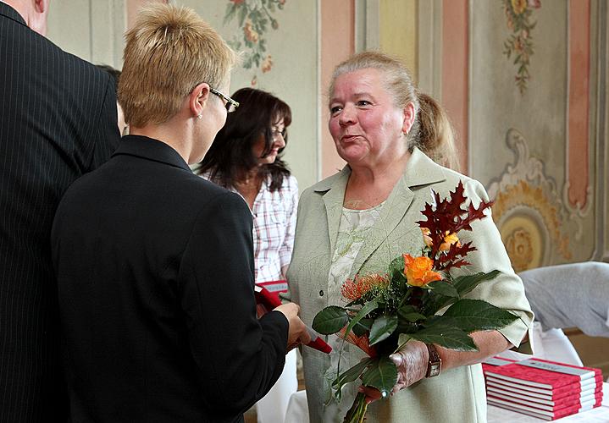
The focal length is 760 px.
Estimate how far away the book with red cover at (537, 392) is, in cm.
245.9
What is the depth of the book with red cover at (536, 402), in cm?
247.3
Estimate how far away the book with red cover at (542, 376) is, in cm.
253.1
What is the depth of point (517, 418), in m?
2.451
